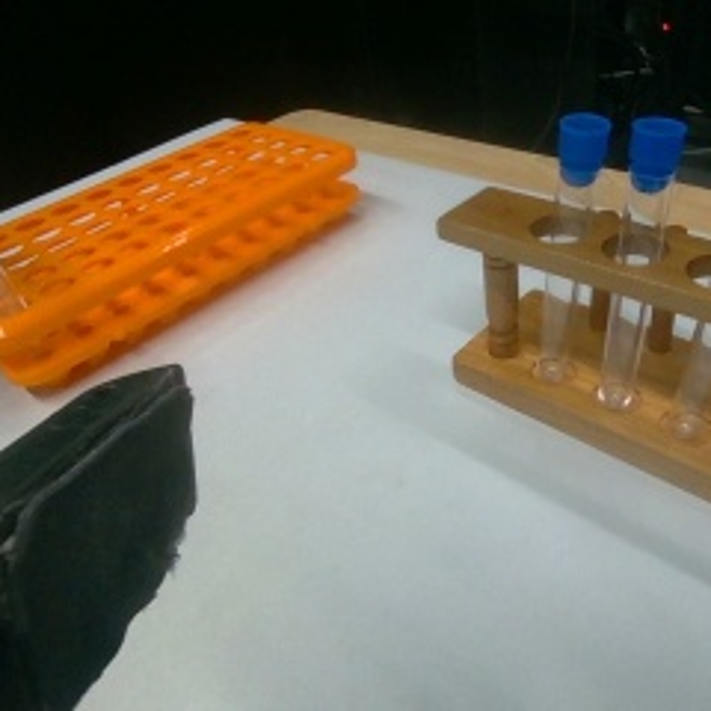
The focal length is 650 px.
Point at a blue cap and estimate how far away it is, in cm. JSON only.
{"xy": [585, 125], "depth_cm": 21.0}
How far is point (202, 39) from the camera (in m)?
1.29
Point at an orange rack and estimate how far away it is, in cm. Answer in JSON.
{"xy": [122, 256], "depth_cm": 33.9}
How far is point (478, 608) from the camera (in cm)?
21.5
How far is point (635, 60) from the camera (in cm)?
176.9
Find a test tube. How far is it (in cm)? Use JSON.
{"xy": [659, 131], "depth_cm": 19.5}
